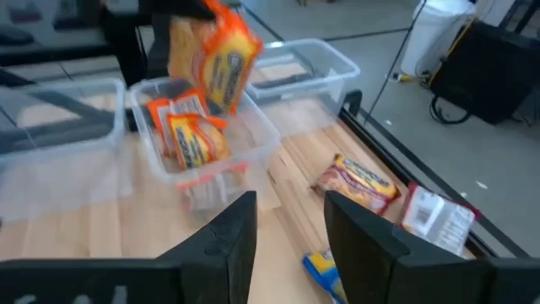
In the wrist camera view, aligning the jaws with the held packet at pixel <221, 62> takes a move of 6.2 cm left and 4.4 cm up.
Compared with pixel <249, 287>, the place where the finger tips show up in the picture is higher.
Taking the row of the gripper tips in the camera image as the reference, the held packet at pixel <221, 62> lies above it.
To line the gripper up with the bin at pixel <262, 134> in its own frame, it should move 1.9 cm left and 7.2 cm down.
